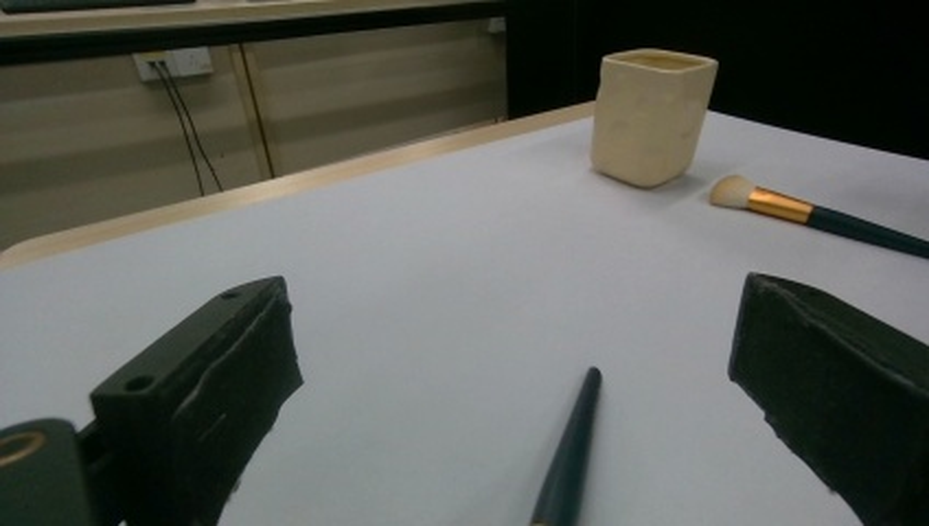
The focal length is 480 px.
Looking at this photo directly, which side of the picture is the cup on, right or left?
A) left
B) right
B

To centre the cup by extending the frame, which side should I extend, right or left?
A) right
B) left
A

